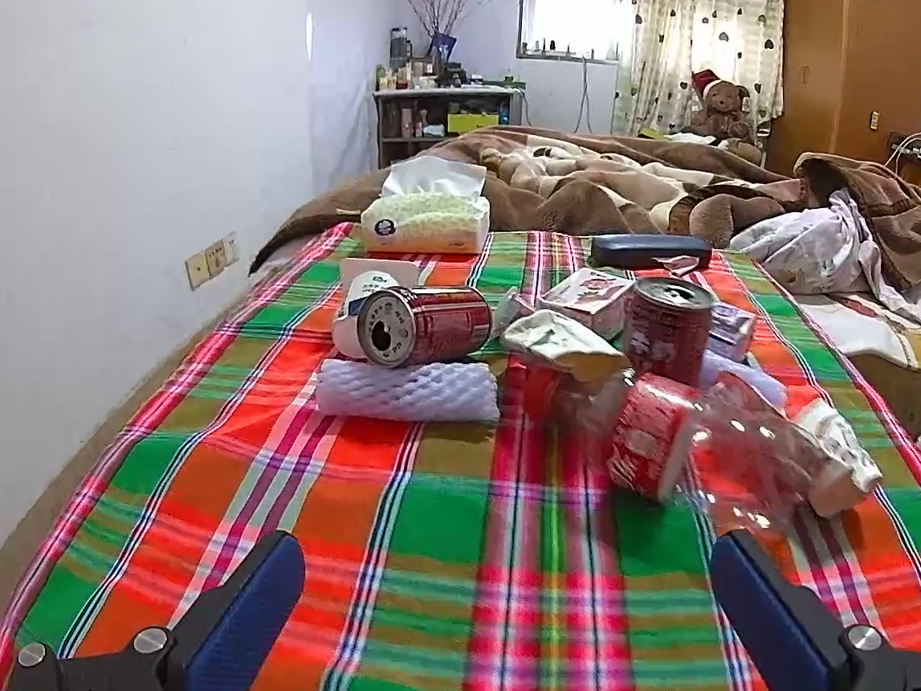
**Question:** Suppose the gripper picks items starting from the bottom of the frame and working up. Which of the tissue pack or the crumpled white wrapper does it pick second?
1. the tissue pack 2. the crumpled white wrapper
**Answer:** 1. the tissue pack

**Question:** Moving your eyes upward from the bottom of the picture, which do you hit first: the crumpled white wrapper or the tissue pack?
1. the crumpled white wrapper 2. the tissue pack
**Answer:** 1. the crumpled white wrapper

